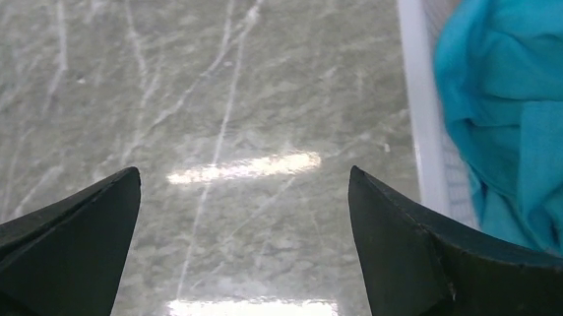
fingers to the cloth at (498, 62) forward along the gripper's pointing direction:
9.8 cm
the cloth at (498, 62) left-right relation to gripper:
Right
